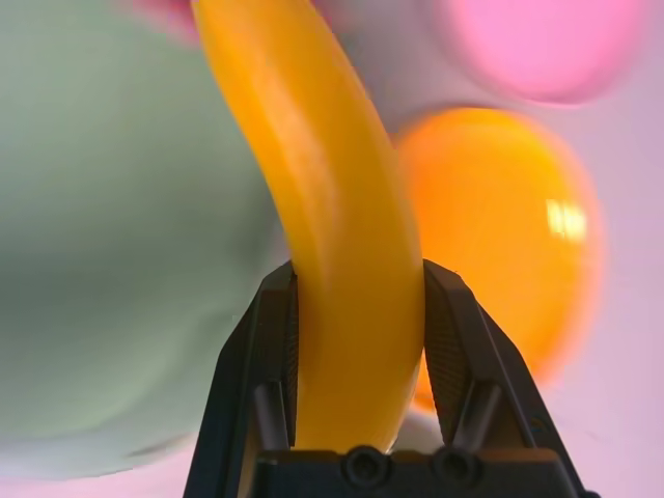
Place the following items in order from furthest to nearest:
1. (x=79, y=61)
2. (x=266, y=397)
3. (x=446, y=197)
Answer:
(x=446, y=197), (x=79, y=61), (x=266, y=397)

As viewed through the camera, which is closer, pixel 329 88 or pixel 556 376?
pixel 329 88

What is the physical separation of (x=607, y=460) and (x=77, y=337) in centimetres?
38.2

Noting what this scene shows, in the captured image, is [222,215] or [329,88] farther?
[222,215]

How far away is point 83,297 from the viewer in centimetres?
20.0

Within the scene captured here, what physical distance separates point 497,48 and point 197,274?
0.23m

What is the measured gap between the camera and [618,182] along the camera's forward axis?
1.000ft

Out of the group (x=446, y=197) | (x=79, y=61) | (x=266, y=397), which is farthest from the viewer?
(x=446, y=197)

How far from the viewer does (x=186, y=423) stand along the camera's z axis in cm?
21.7

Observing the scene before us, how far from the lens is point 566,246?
28.6 cm

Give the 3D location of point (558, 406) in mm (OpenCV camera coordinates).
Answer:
(170, 115, 295)

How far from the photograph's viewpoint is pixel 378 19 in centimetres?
23.4

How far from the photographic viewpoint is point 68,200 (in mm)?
194

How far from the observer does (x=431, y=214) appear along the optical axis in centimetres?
25.1

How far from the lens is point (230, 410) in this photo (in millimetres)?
74

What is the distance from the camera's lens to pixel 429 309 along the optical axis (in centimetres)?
11.1

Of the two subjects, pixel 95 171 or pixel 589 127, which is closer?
pixel 95 171

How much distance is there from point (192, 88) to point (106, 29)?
4.6cm

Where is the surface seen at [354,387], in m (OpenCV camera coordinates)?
(0.008, 0.037, 0.109)

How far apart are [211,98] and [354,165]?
0.468ft

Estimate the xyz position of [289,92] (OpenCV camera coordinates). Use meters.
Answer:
(-0.008, -0.037, 0.096)

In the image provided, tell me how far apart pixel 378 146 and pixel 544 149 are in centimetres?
22.2

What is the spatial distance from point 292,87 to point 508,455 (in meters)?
0.09
